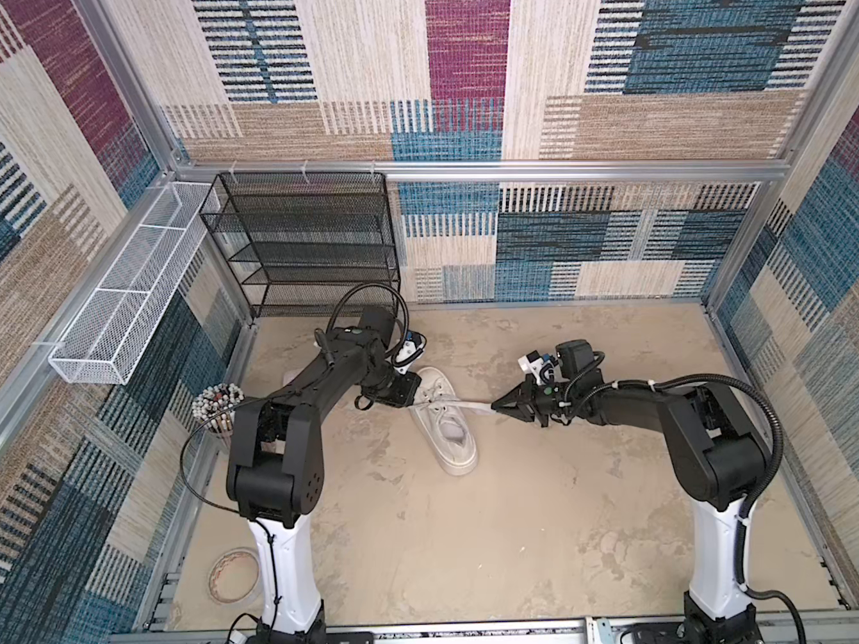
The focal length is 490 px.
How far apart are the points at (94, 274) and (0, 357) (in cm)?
18.7
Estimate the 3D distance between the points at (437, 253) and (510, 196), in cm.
21.8
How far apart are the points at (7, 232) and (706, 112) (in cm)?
110.3
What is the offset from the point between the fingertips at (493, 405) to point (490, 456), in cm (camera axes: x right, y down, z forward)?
-0.6, 10.2, -0.1
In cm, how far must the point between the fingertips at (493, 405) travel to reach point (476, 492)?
17.1
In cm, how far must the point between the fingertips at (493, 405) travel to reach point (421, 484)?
20.8
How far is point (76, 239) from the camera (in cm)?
72.4
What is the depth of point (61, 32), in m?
0.699
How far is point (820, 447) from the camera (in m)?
0.911
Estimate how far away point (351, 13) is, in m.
0.758
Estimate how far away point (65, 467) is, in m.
0.698
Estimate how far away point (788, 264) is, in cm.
98.2
